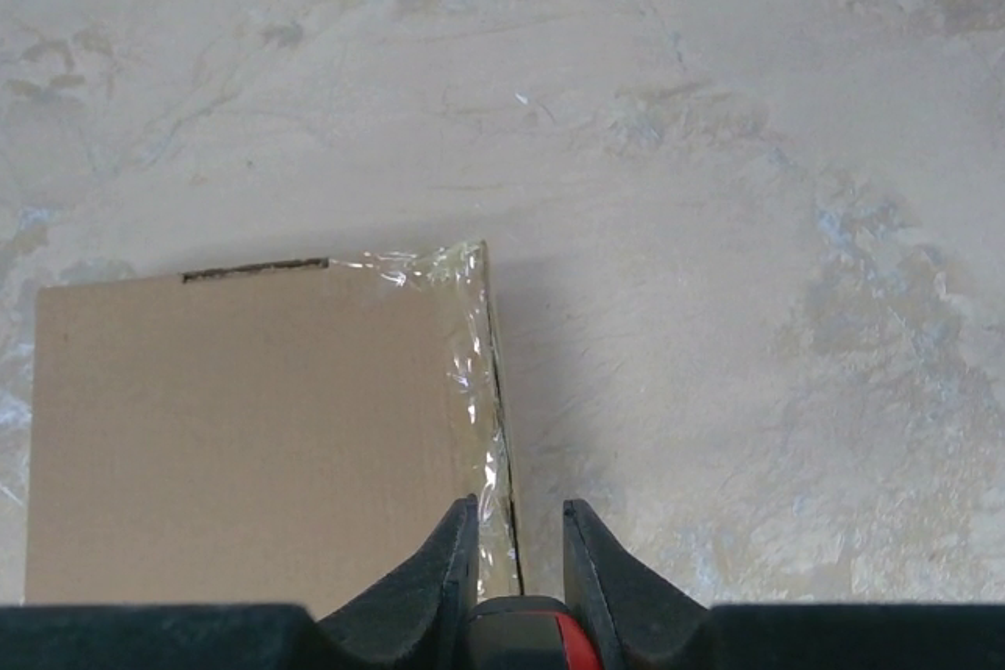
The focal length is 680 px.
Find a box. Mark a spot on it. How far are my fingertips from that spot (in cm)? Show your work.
Where the fingertips would meet: pixel (525, 504), depth ≈ 14.8 cm
Box: pixel (270, 413), depth ≈ 25.9 cm
Ahead = object depth − fingertip depth = 25.9 − 14.8 = 11.1 cm
Right of the fingertips ≈ -9.9 cm
Down from the fingertips ≈ -1.5 cm
Straight-line distance = √(ahead² + right² + down²) = √(11.1² + (-9.9)² + (-1.5)²) = 14.9 cm
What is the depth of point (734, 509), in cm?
31.4
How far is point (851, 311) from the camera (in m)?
0.333
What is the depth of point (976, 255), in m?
0.339
